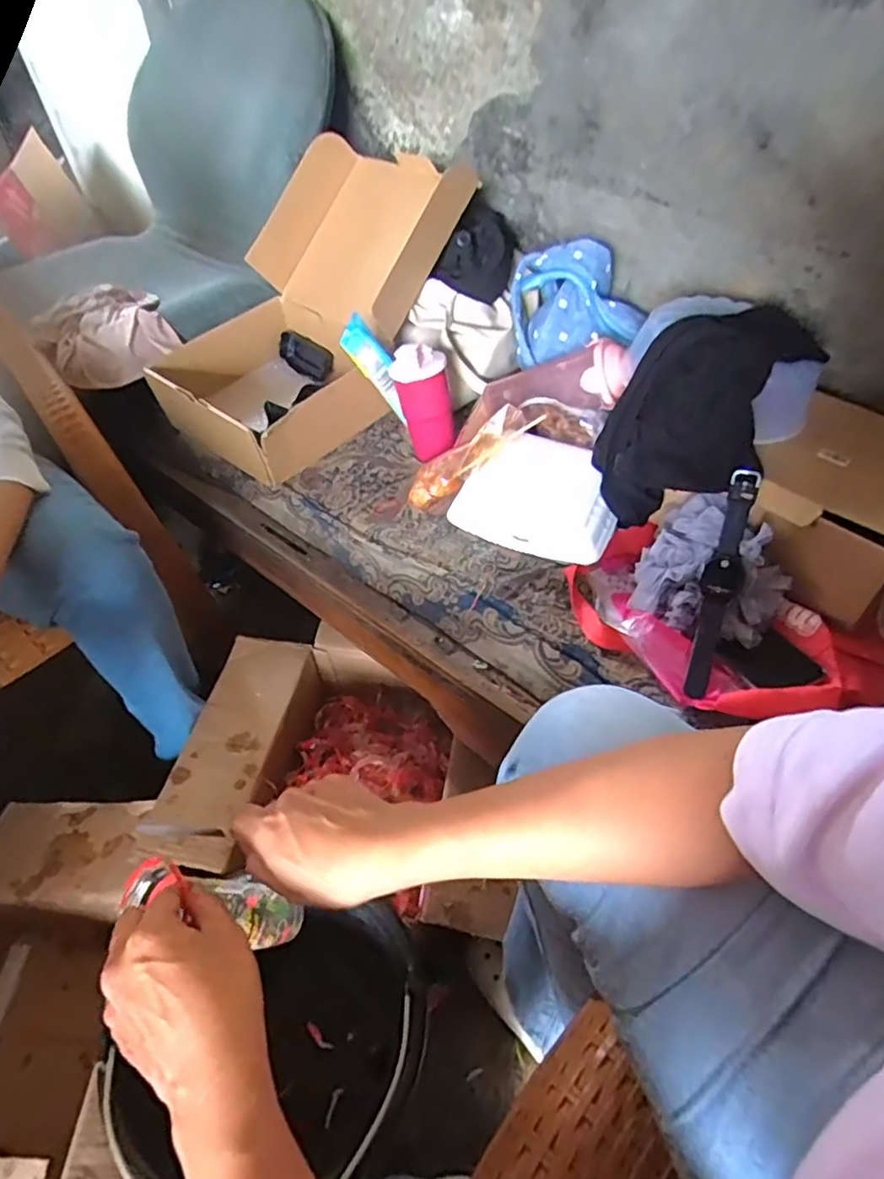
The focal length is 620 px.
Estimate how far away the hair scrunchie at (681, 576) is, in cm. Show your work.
Edge pixels: (644, 551), (778, 614)
Real size ≈ 15.5 cm
Apparent size = sqrt((778 - 644)^2 + (614 - 551)^2) = 148 px
Depth = focal length * real size / apparent size = 620 * 15.5 / 148 = 64.9 cm
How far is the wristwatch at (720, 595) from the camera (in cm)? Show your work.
Edge pixels: (755, 471), (688, 699)
Real size ≈ 23.8 cm
Apparent size = sqrt((755 - 688)^2 + (699 - 471)^2) = 238 px
Depth = focal length * real size / apparent size = 620 * 23.8 / 238 = 62.0 cm
